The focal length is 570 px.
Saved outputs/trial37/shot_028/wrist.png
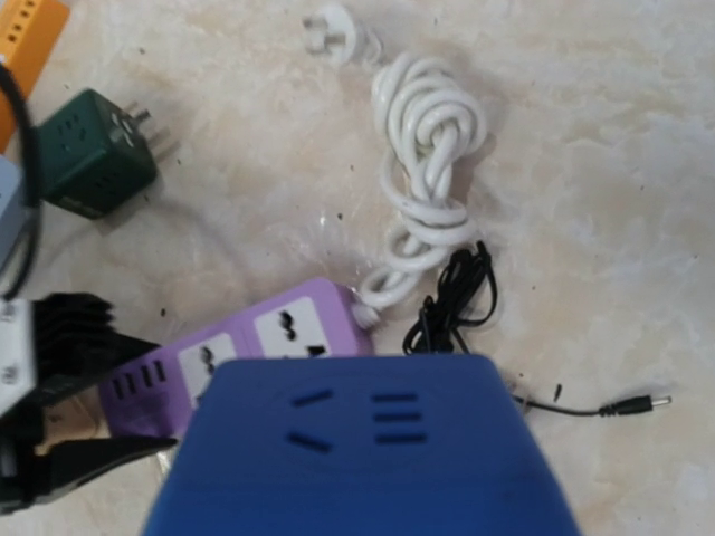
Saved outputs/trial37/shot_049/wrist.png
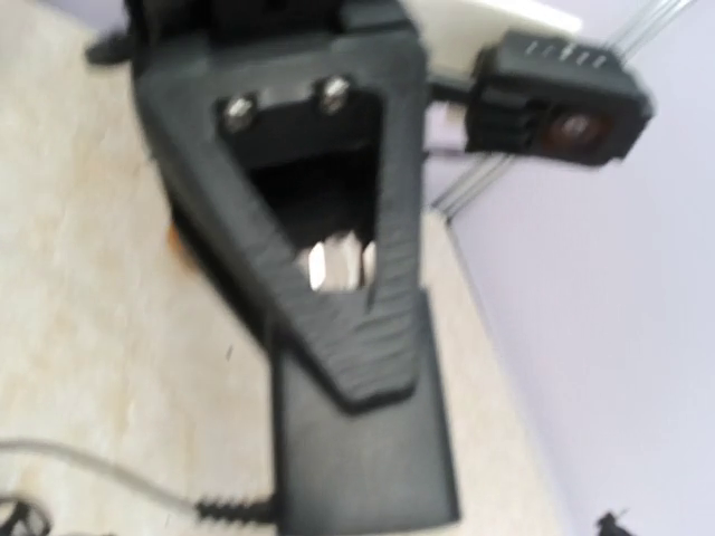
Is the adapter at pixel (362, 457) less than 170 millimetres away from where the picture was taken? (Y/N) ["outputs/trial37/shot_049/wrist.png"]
Y

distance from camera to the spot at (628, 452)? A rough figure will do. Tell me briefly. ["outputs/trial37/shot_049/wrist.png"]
Its depth is about 625 millimetres.

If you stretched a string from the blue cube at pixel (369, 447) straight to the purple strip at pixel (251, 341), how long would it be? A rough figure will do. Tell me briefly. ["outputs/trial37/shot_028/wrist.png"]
approx 222 millimetres

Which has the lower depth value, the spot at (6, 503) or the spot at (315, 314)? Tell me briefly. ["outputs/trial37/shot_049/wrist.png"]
I'd say the spot at (315, 314).

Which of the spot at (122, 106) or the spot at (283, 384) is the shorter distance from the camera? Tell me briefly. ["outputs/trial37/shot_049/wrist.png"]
The spot at (283, 384) is the nearer one.

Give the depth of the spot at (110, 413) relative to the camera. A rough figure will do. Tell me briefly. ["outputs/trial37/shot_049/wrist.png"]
347 millimetres, roughly.

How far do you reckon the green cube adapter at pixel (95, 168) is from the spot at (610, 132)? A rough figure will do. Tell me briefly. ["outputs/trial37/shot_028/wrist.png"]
Approximately 295 millimetres.

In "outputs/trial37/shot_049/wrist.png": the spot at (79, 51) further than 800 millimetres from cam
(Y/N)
N

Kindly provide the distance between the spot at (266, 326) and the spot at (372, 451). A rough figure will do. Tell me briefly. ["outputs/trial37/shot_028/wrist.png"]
It's about 220 millimetres.

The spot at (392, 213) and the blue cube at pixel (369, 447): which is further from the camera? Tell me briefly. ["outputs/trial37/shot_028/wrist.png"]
The spot at (392, 213).

